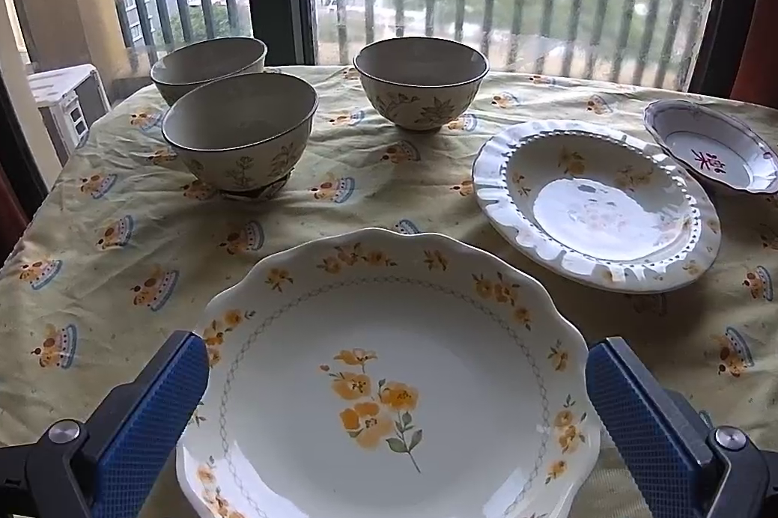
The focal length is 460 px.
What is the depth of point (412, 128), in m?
0.43
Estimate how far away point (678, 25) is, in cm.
67.7
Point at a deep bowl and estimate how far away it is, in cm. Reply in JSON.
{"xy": [442, 90], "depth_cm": 38.1}
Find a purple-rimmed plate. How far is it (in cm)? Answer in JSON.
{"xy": [709, 141], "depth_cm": 44.8}
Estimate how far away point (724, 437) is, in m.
0.06
